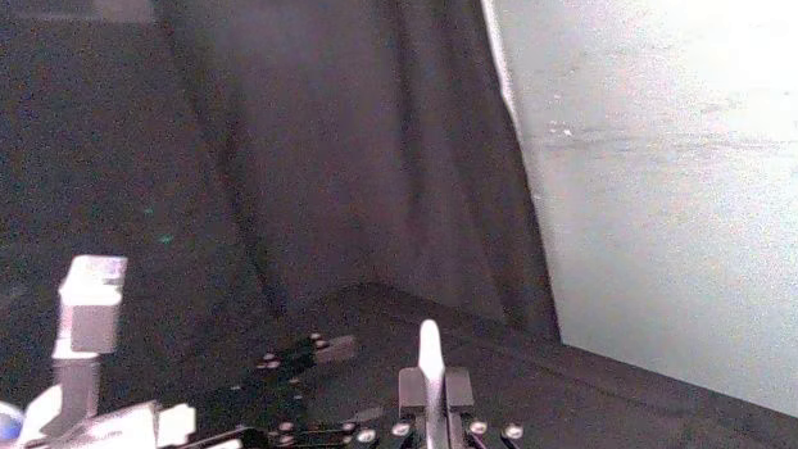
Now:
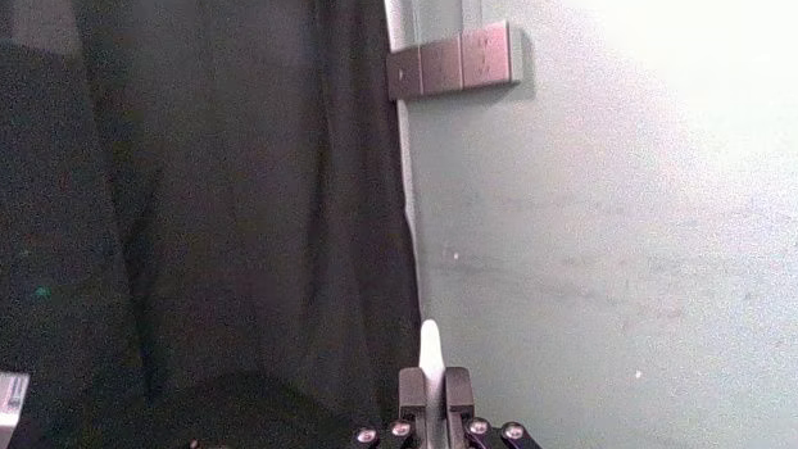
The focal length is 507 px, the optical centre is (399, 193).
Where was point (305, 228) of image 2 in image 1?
[397, 128]
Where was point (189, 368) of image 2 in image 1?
[305, 285]
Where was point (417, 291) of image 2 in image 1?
[527, 180]
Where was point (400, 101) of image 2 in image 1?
out of view
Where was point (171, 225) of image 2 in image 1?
[260, 142]
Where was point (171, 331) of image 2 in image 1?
[281, 250]
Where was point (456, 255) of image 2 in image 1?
[566, 132]
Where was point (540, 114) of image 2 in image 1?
out of view
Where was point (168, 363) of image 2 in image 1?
[285, 281]
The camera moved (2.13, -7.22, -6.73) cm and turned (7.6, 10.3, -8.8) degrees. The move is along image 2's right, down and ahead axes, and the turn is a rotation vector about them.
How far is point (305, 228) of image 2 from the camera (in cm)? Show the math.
In image 1: (397, 128)
Lens distortion: small
Corrected for the turn = (397, 128) rotated by (-7.6, -10.3, 8.8) degrees = (310, 188)
Disparity in y = 188 - 228 = -40 px
Pixels from centre = 188 - 193 = -5 px
Depth = (focal length · move down - pixels from centre · move ahead) / disparity = (507 · (-7.22) - (-5) · (-6.73)) / (-40) = (-3660.54 - 33.65) / (-40) = -3694.19 / (-40) = 92.4 cm
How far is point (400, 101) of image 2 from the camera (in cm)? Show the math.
In image 1: out of view, so can't triangulate
Depth ≈ 94.6 cm
